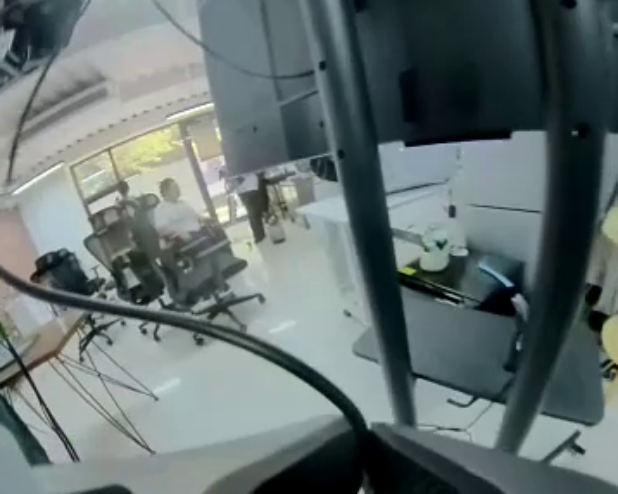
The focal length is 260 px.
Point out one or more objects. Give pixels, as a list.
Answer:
- cable [185, 318]

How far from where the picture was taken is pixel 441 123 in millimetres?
266

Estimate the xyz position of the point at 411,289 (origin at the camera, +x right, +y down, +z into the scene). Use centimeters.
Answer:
(40.3, 16.4, 96.4)

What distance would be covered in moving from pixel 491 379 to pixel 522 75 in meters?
0.450

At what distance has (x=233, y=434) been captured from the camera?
1.107 m

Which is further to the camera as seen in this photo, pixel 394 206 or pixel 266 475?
pixel 394 206

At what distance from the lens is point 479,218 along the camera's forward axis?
0.994 meters

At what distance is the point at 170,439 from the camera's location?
46.08 inches

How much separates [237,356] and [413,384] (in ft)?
4.960

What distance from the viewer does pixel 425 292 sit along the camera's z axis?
2.978 ft

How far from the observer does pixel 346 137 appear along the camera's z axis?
264 mm

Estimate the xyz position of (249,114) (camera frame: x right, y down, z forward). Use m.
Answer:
(-0.133, -0.283, 0.548)

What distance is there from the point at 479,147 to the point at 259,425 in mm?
1601

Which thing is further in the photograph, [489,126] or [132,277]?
[132,277]

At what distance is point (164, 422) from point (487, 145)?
7.113 feet

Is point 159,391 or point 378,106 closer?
point 378,106

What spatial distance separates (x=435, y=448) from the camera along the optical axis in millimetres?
67

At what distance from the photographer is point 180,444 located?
1122mm
